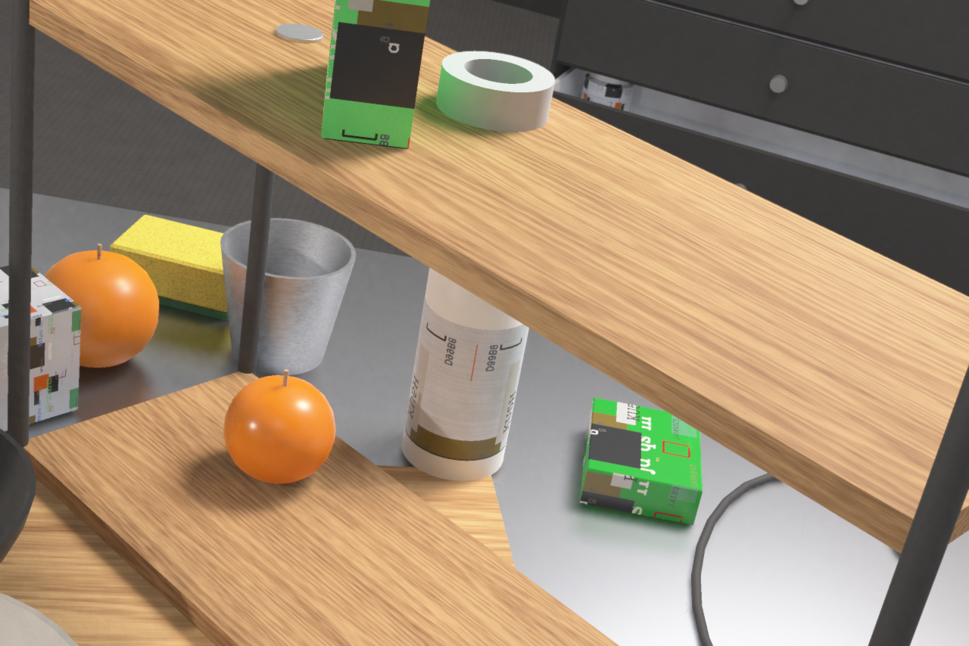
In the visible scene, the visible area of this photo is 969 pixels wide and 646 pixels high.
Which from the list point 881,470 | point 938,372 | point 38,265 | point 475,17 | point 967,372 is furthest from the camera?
point 475,17

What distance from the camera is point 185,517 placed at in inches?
32.36

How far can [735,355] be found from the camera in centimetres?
52.0

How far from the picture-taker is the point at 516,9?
4.21 metres

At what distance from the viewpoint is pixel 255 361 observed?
3.160 ft

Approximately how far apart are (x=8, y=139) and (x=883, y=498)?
2.69 meters

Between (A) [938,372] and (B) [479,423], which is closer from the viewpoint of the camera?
(A) [938,372]

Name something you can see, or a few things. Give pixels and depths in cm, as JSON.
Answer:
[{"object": "sponge", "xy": [179, 263], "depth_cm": 103.5}, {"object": "box", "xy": [641, 462], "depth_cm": 92.3}]

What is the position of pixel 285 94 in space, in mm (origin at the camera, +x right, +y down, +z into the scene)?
(-89, -103, 673)

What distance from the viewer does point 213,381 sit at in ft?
3.11

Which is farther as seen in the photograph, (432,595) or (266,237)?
(266,237)

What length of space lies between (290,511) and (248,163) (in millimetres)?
2213

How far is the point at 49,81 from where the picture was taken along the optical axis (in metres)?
3.20

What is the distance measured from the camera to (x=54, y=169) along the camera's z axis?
110.92 inches

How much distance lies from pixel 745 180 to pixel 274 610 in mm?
1653

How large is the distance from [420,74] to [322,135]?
10.8 centimetres

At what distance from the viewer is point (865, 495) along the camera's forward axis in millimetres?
456

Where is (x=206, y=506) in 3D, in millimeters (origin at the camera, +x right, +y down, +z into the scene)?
(-155, 102, 834)
